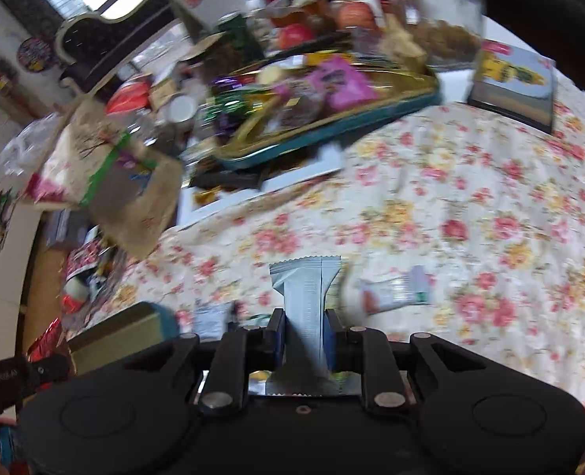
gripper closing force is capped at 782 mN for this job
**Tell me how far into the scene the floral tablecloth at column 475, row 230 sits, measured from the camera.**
0.227 meters.

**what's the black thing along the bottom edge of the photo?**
it looks like the gripper, with its two black jaws in the middle.

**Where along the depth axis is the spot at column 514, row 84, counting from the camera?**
0.231 meters.

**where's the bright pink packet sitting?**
on the tray at the top

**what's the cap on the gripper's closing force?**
782 mN

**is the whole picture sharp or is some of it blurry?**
some of it is blurry, with the background looking smeared while the gripper is clearer.

